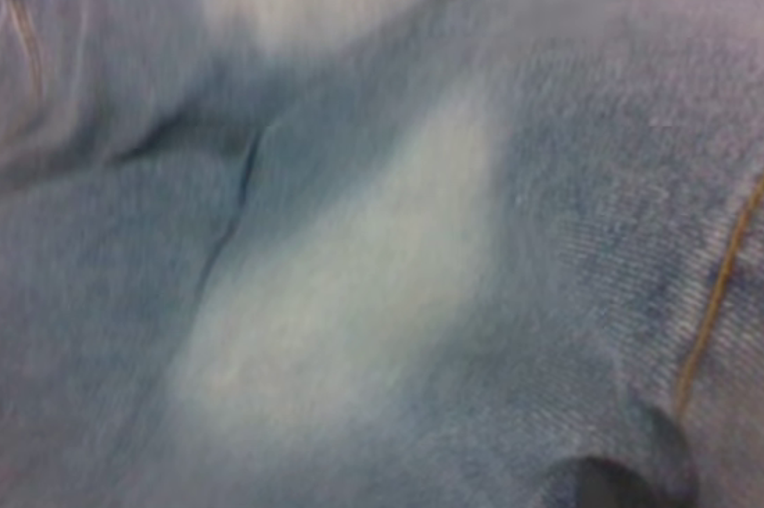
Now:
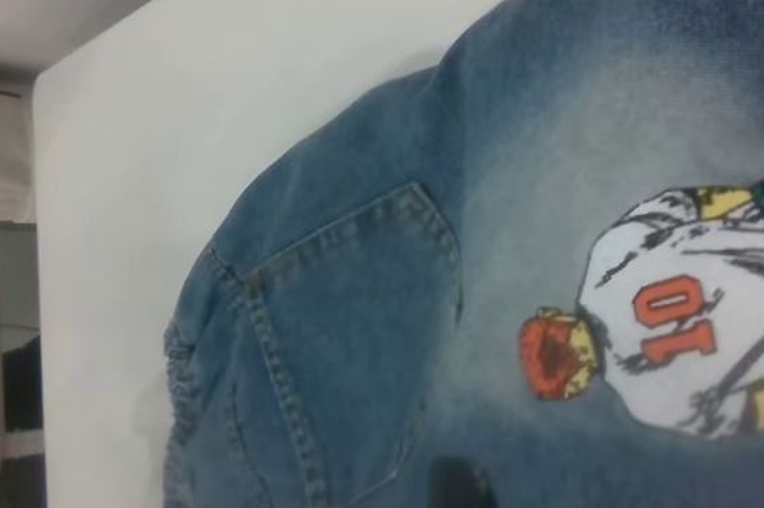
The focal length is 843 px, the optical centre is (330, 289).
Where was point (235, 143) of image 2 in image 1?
out of view
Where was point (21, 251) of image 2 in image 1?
out of view
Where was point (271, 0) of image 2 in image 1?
out of view
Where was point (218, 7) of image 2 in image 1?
out of view
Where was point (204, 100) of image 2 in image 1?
out of view
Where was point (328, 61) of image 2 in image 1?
out of view
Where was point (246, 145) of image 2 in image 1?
out of view
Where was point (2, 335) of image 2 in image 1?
out of view
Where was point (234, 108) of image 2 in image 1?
out of view
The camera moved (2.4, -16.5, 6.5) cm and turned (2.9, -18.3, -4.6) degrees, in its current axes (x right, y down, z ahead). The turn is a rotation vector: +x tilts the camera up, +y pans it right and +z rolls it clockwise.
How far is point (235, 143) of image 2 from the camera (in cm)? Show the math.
Same point in image 1: out of view, so can't triangulate
Depth by eye ≈ 43.7 cm
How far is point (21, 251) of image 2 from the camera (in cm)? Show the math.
Same point in image 1: out of view, so can't triangulate
Depth by eye ≈ 147.2 cm
